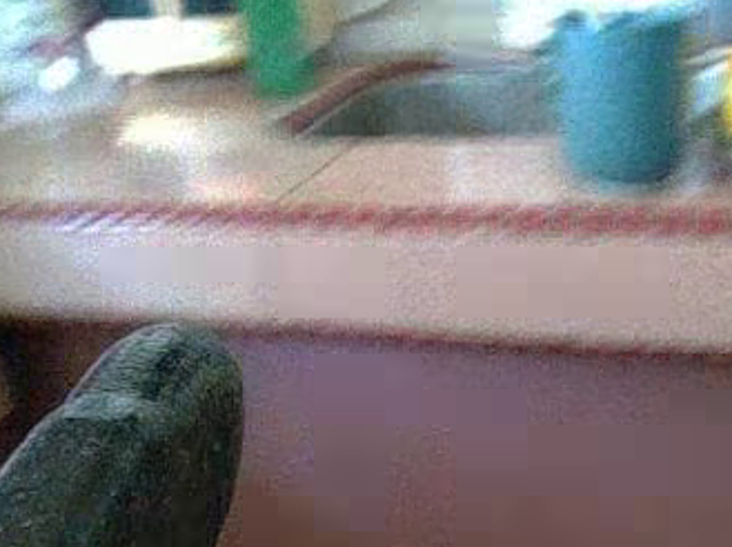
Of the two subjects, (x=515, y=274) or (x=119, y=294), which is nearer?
(x=515, y=274)

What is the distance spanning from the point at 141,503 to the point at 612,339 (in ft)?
1.436

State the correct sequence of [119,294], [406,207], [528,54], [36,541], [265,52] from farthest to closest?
[528,54] > [265,52] > [119,294] > [406,207] > [36,541]

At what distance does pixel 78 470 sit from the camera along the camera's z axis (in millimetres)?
71

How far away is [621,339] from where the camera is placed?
481mm

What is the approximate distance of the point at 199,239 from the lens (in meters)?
0.555

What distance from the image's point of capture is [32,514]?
6.7 centimetres

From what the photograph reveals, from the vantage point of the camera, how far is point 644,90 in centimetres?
46.2

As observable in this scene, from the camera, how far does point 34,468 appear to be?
72 mm

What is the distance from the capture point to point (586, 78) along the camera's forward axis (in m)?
0.472

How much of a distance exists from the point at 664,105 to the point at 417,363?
23.7 cm

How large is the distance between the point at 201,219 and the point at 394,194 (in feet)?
0.386

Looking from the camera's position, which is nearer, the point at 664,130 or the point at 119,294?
the point at 664,130

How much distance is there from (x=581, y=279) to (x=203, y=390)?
1.341 feet

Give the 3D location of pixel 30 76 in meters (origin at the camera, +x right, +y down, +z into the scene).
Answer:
(-0.342, -0.201, 0.967)

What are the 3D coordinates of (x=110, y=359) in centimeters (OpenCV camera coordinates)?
(-2.4, 0.8, 8.8)

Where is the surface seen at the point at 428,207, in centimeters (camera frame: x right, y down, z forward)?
(3.6, -3.7, 51.0)

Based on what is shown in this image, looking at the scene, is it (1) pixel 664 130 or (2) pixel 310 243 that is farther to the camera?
(2) pixel 310 243

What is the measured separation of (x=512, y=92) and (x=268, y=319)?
464 millimetres

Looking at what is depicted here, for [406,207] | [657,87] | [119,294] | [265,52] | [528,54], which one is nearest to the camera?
[657,87]

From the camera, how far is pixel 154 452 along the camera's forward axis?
76 mm

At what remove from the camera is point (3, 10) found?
0.980 m

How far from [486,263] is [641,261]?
0.278 feet
